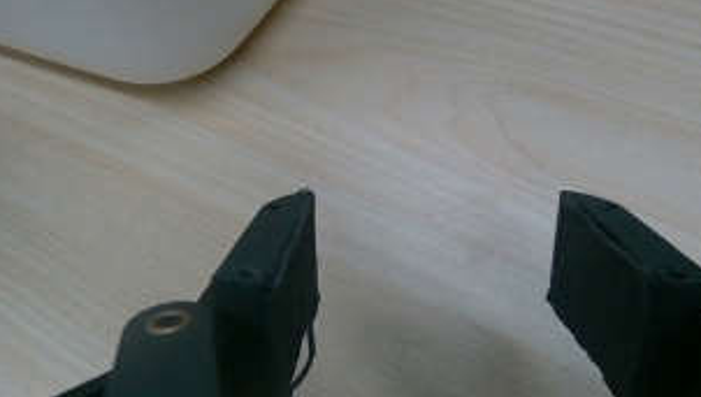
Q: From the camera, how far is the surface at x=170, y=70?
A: Maybe 16 cm.
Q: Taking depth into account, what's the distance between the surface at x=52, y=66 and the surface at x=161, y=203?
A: About 8 cm.
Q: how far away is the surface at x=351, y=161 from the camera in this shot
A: Approximately 15 cm.
